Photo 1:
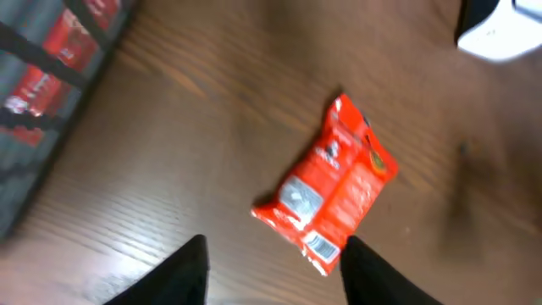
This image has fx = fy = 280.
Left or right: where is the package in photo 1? left
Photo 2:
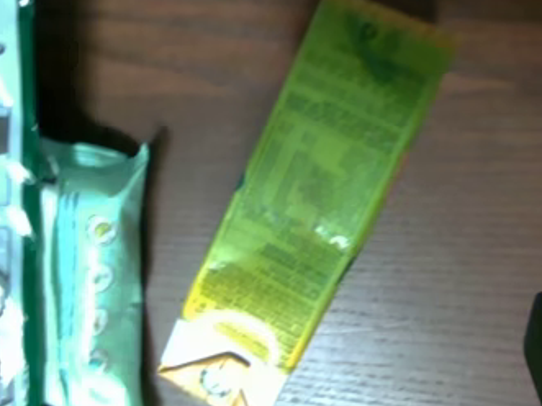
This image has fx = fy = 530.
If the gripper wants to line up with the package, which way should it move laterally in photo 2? right
